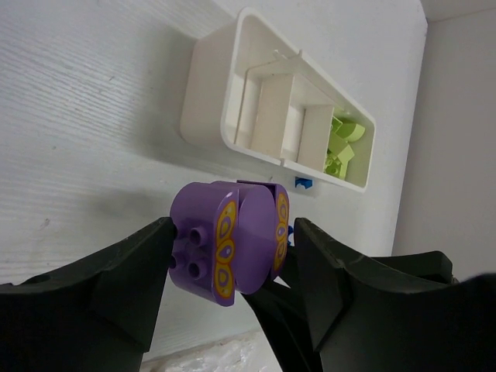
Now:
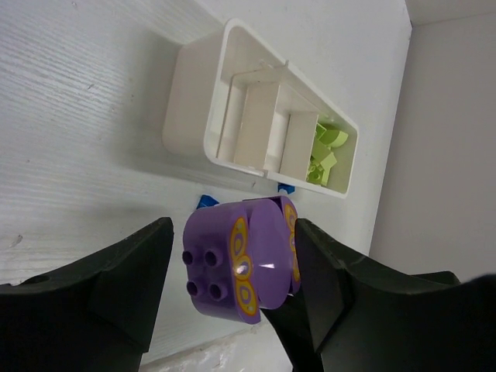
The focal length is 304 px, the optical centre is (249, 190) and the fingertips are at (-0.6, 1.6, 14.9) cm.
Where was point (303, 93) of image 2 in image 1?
[317, 84]
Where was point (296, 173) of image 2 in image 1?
[313, 164]
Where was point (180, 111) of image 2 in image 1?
[197, 102]
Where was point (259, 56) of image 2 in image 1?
[272, 47]
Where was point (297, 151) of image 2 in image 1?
[313, 144]
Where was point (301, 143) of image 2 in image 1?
[317, 136]
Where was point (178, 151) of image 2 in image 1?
[196, 140]
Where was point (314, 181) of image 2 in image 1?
[331, 174]
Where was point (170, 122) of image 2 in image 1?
[187, 113]
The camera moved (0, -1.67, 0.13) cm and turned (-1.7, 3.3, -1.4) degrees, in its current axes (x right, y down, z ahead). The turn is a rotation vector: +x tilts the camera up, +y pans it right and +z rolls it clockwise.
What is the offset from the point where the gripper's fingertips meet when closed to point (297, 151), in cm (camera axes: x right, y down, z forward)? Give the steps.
Same point in image 1: (313, 144)
Lens distortion: small
Without the rotation = (313, 144) rotated by (1.7, -3.3, 1.4) degrees = (296, 137)
Shift in y = 137 − 151 = -14 px
Pixels from centre = 137 − 190 = -53 px
Depth = (focal length × move down − pixels from centre × move ahead) / shift = (304 × (-1.67) − (-53) × 0.13) / (-14) = (-507.68 − (-6.89)) / (-14) = -500.79 / (-14) = 35.8 cm
Right of the camera = (x − centre x) × depth / focal length = (297 − 249) × 35.8 / 304 = 5.7 cm
Down from the camera = (y − centre y) × depth / focal length = (151 − 190) × 35.8 / 304 = -4.6 cm
Offset = (right, down, depth) − fingertips = (5.7, -4.6, 35.8) − (-0.6, 1.6, 14.9) = (6.3, -6.2, 20.9) cm
Would closing now pinch that exact spot? no
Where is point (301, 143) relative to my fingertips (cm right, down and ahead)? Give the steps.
Same point in image 1: (317, 136)
Lens distortion: small, but the shift is too small to rely on once the turn is undone
Estimated depth ≈ 35.3 cm
Right of the camera = (x − centre x) × depth / focal length = (301 − 249) × 35.3 / 304 = 6.0 cm
Down from the camera = (y − centre y) × depth / focal length = (143 − 190) × 35.3 / 304 = -5.5 cm
Offset = (right, down, depth) − fingertips = (6.0, -5.5, 35.3) − (-0.6, 1.6, 14.9) = (6.6, -7.1, 20.4) cm
Would closing now pinch that exact spot? no
